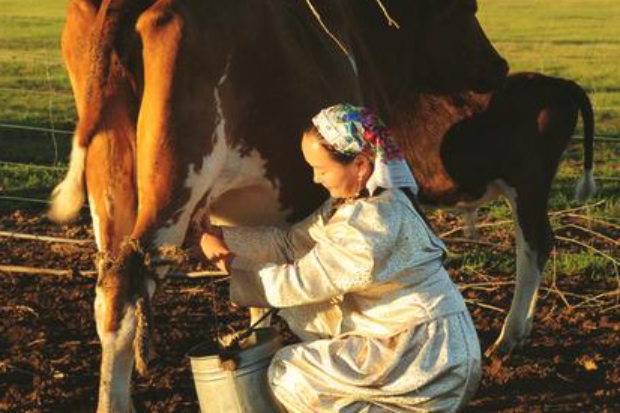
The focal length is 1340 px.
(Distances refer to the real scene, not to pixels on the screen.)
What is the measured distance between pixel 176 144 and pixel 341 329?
98 centimetres

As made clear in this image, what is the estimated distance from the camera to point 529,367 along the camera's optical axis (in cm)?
646

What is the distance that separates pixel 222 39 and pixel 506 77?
2860 millimetres

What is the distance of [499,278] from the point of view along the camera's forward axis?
8137 mm

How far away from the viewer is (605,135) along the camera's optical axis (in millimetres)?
14108

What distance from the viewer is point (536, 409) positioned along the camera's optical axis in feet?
19.0

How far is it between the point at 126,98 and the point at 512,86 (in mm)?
3040

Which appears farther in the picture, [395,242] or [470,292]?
[470,292]

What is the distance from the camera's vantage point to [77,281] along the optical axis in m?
7.81

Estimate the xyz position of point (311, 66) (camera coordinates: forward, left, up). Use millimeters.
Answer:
(5375, -6, 561)

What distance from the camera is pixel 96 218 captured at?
190 inches

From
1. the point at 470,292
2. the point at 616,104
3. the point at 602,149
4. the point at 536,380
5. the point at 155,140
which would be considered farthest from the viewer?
the point at 616,104

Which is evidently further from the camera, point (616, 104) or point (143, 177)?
point (616, 104)

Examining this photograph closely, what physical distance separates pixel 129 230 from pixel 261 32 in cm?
92

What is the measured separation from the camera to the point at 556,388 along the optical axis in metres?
6.15

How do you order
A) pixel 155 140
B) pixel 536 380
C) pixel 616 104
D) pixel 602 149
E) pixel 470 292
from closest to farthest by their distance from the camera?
pixel 155 140
pixel 536 380
pixel 470 292
pixel 602 149
pixel 616 104

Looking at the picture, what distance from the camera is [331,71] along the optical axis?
560 cm

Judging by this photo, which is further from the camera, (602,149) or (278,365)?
(602,149)

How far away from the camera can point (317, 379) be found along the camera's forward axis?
478 centimetres

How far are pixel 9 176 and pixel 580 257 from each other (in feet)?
15.7

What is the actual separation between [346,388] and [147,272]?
2.75ft

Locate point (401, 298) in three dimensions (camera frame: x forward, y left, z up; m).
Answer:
(4.81, -0.33, -0.33)

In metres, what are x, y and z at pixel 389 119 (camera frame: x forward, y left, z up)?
(6.96, -0.41, 0.45)
